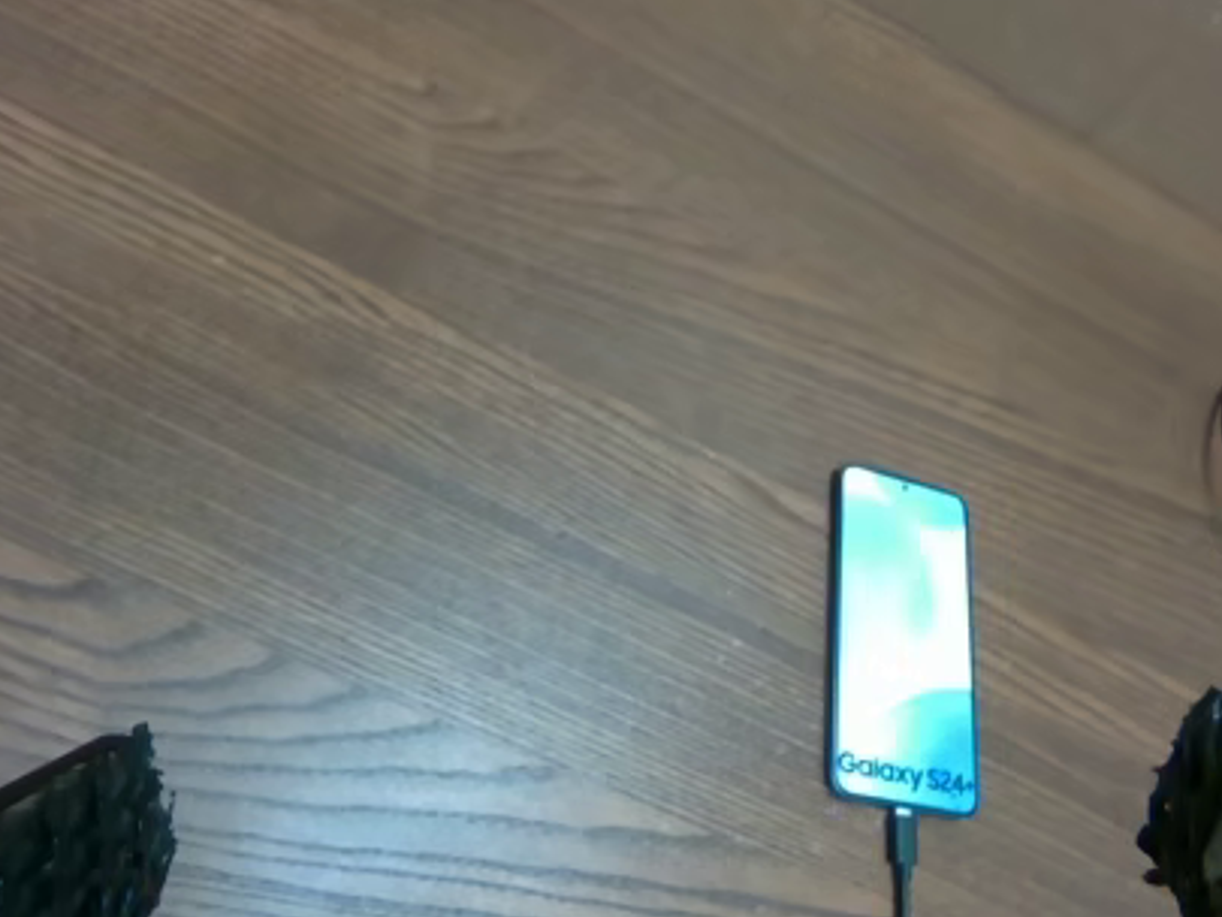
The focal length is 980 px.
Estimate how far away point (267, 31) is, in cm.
45.8
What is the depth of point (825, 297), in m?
0.529
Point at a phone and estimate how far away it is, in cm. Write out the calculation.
Position in the image: (903, 746)
Edge pixels: (903, 802), (909, 480)
Size in the image = √((909 − 903)² + (802 − 480)²) = 322 px
True size ≈ 15.3 cm
Distance from the camera = focal length × true size / size in the image = 980 × 15.3 / 322 = 46.6 cm
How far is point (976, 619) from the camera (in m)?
0.486
